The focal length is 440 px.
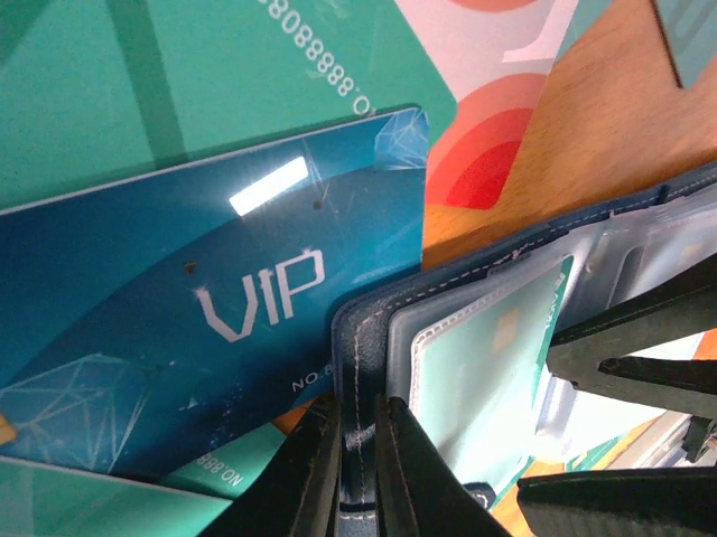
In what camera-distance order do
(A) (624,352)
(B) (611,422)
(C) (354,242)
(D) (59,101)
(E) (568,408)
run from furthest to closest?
(B) (611,422) > (E) (568,408) > (A) (624,352) > (C) (354,242) > (D) (59,101)

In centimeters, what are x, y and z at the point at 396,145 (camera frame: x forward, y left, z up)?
(7.0, -0.7, 1.9)

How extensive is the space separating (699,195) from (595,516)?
94 millimetres

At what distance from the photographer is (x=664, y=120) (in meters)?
0.114

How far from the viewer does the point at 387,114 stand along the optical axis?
0.067 meters

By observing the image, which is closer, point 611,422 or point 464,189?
point 464,189

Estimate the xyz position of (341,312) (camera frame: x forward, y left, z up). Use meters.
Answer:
(0.079, 0.002, -0.009)

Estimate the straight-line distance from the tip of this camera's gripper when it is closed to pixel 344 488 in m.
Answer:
0.018

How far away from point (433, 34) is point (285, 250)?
39mm

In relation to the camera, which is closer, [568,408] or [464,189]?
[464,189]

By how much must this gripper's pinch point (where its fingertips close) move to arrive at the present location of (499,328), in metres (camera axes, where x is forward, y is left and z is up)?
(0.003, -0.032, 0.020)

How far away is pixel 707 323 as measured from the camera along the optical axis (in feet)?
0.342

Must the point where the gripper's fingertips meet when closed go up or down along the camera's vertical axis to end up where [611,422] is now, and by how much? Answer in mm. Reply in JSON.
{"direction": "down", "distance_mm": 25}

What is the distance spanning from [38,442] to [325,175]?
0.183 ft

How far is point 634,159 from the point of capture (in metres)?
0.114

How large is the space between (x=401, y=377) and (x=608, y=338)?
64 millimetres

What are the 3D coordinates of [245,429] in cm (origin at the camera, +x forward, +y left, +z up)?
(8.2, 2.0, -3.1)

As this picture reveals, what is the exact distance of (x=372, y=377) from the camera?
0.088 meters

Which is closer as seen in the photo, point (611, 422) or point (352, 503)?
point (352, 503)

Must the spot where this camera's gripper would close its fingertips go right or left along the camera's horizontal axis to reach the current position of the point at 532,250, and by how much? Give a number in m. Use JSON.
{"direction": "right", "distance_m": 0.040}

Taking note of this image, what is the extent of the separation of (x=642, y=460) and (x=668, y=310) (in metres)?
0.250

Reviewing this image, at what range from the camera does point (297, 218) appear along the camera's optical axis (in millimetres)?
67

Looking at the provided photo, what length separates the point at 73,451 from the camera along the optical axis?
6.5 centimetres

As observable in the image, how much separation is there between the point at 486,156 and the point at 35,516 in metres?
0.096

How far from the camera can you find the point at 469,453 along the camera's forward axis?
0.119 meters

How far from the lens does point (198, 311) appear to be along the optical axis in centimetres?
6.5

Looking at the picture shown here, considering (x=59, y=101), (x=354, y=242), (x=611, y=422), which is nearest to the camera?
(x=59, y=101)
